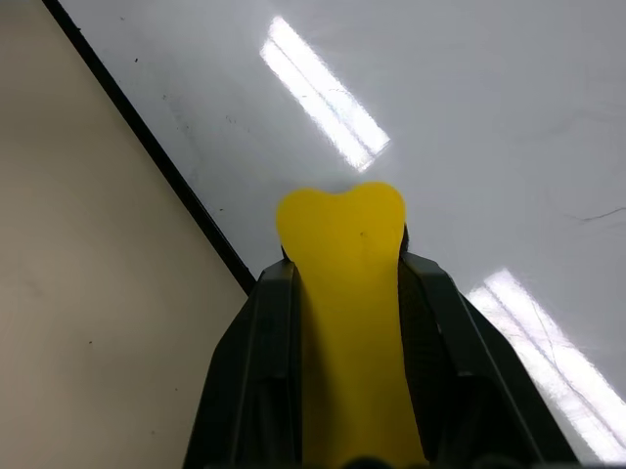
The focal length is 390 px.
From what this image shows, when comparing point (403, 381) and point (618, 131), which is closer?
point (403, 381)

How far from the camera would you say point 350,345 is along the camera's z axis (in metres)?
0.086

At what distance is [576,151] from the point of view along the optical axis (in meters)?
0.104

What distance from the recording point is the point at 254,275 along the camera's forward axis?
0.111 metres

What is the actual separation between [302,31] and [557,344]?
11.4cm

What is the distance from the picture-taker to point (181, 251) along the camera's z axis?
0.111 metres

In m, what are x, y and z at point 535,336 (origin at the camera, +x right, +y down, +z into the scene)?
(0.060, 0.027, 0.101)

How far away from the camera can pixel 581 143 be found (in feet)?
0.342

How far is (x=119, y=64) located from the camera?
0.399 ft

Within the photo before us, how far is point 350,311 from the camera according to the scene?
0.285ft

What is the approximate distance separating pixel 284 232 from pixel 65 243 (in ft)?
0.200

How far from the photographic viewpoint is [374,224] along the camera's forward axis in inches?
3.63

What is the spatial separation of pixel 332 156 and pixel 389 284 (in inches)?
1.73

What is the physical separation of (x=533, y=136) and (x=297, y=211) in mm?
69

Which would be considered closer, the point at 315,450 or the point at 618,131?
the point at 315,450

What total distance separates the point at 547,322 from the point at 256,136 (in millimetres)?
96

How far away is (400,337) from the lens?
3.28 inches

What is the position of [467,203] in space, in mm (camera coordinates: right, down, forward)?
(44, -8, 107)

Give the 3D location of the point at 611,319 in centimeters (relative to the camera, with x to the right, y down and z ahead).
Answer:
(7.9, 2.2, 9.9)

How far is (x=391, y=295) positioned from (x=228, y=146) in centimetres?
6.5
